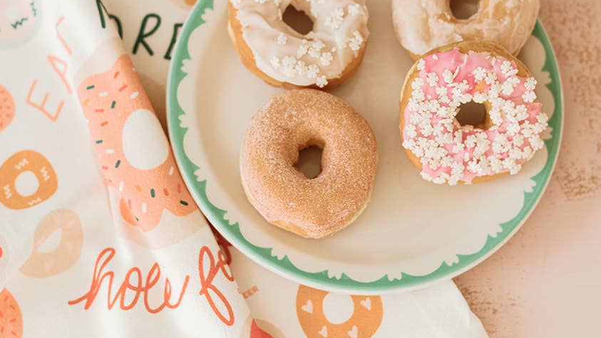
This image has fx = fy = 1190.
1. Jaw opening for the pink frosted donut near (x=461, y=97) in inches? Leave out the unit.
3.1
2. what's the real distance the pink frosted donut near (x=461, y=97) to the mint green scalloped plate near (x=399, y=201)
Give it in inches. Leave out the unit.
3.3
